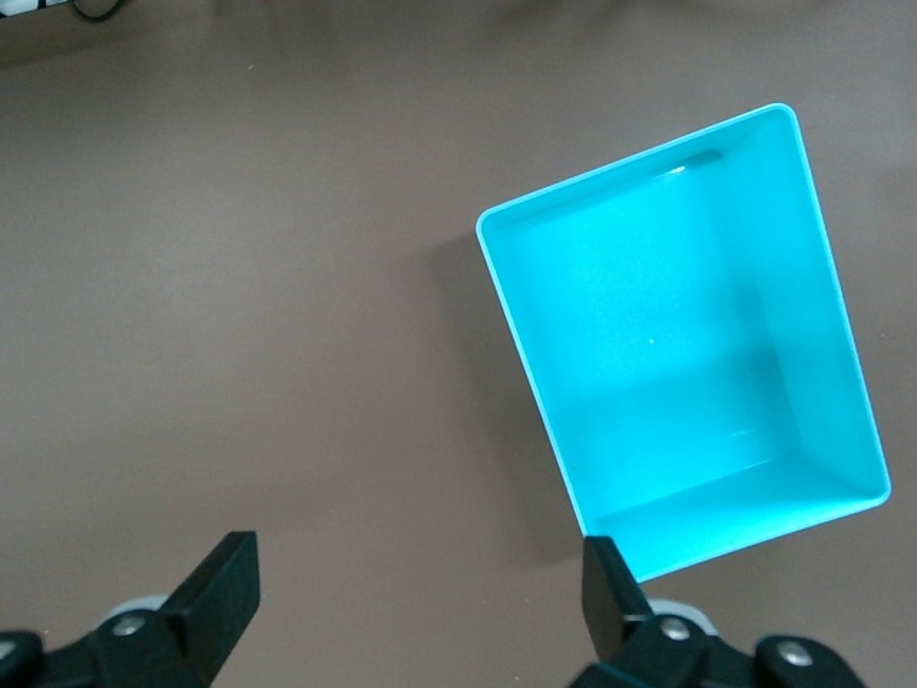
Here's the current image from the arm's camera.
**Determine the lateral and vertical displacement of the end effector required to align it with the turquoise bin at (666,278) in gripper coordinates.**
right by 20.2 cm / up by 8.1 cm

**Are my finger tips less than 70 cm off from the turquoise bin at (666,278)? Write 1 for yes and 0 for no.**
1

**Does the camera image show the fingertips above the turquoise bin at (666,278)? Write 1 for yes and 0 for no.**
0

